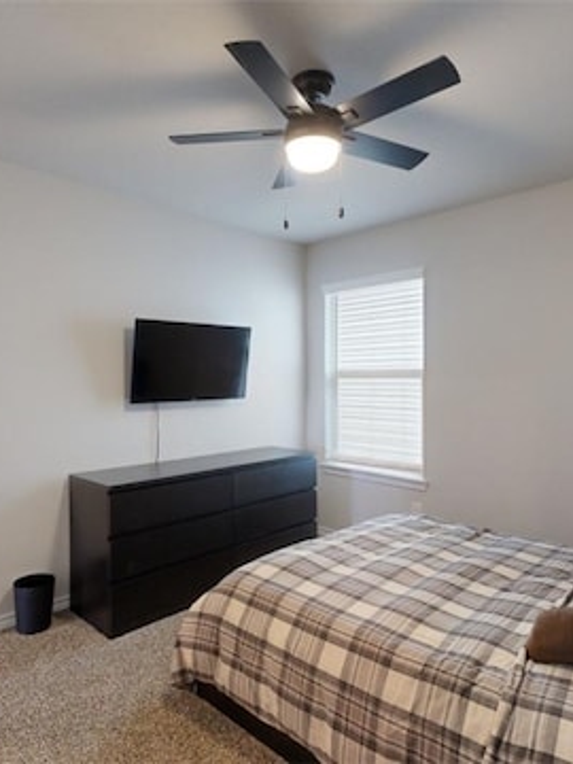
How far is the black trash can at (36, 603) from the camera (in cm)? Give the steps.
Opposite edges: (33, 573), (33, 634)
True span: about 32.0 cm
Span in pixels = 634 - 573 = 61 px
Focal length: about 540 px
Depth = focal length * true span / span in pixels = 540 * 32.0 / 61 = 283.3 cm
